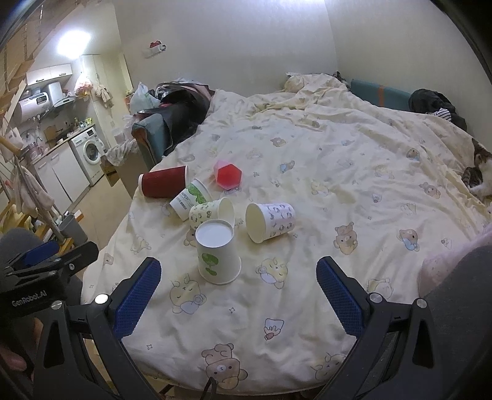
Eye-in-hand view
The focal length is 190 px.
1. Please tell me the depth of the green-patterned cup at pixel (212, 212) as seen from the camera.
33.4 centimeters.
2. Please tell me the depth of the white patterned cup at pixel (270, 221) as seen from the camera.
29.6 centimeters.
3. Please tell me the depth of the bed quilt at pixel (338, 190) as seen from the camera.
39.4 centimeters.
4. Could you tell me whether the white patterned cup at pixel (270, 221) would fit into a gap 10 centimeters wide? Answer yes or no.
Yes.
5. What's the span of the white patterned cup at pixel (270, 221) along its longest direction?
8.9 centimeters.
